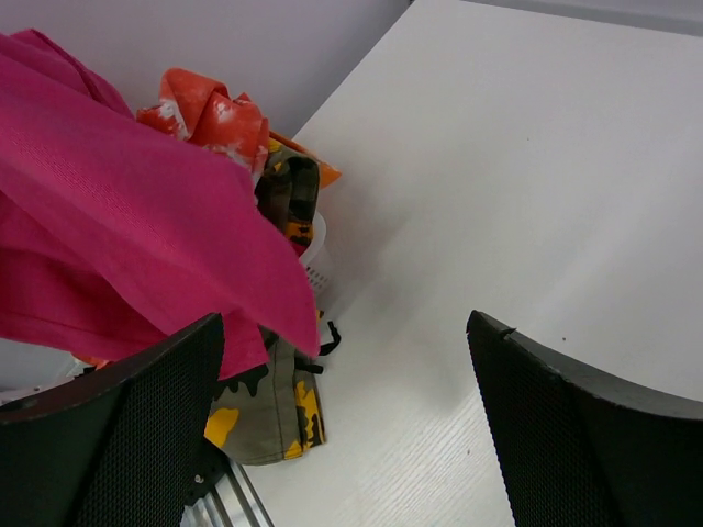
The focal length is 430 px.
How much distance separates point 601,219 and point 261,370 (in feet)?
1.27

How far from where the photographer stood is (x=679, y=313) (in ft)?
1.18

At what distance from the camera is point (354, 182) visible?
2.044 feet

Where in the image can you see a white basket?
[319,258]

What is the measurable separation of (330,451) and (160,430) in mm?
397

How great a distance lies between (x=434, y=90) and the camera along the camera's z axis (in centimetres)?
62.5

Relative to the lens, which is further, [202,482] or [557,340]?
[202,482]

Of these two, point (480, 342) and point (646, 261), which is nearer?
point (480, 342)

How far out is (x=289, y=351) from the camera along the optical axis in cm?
49.4

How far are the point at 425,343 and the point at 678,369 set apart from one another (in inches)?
8.61

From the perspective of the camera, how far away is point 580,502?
0.08 metres

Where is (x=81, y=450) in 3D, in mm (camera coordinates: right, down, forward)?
(-45, 31, 72)

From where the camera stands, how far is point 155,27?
596 mm

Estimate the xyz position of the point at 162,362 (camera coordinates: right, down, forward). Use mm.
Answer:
(-45, 24, 102)

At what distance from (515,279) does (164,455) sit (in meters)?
0.40

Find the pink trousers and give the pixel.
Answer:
(132, 220)

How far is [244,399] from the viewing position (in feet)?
1.51

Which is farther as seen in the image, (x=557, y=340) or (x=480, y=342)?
(x=557, y=340)

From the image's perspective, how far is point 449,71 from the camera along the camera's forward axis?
624 mm
